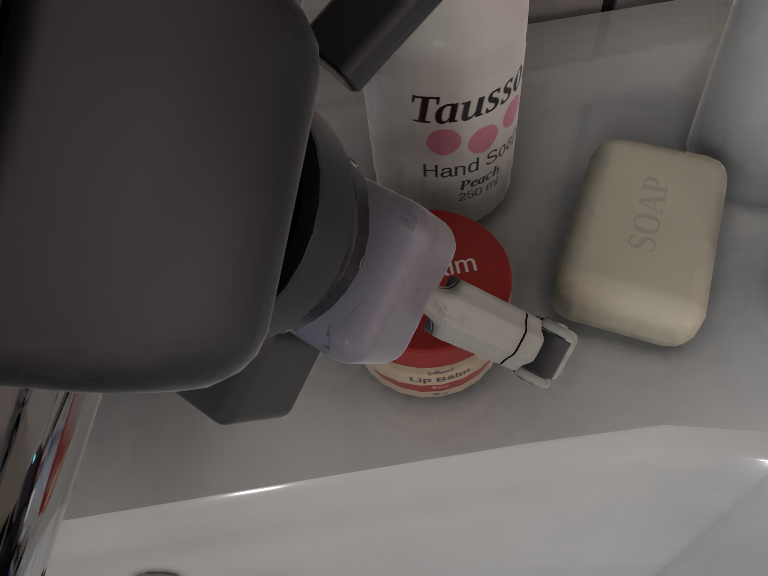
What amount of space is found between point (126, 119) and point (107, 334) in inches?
0.83

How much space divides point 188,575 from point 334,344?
0.16m

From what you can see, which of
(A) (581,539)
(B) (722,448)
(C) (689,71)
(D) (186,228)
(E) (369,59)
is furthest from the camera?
(C) (689,71)

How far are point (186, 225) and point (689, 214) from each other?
20.9 cm

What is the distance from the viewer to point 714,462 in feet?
0.71

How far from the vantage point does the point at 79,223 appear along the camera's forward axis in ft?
0.20

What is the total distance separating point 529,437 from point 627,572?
0.298ft

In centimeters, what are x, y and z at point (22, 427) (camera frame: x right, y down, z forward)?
(-9.1, 3.5, 16.2)

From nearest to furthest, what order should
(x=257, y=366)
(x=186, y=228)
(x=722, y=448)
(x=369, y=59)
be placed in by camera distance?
(x=186, y=228), (x=369, y=59), (x=257, y=366), (x=722, y=448)

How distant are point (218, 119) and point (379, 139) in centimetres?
17.8

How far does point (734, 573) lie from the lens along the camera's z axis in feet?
0.77

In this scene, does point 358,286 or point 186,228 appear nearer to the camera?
point 186,228

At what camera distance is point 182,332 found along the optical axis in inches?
2.73

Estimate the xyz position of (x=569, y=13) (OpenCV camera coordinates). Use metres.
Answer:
(0.099, -0.147, 0.345)

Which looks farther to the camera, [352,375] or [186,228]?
[352,375]

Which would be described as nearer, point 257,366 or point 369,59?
point 369,59

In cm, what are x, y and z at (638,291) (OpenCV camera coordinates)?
(8.5, 0.1, 21.6)

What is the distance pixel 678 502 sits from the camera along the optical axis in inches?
9.07

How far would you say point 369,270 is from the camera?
0.12m

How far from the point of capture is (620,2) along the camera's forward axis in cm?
34.4

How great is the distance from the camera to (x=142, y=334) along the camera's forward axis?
6.6cm

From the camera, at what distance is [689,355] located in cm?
22.9

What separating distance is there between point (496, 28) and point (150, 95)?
0.514 ft
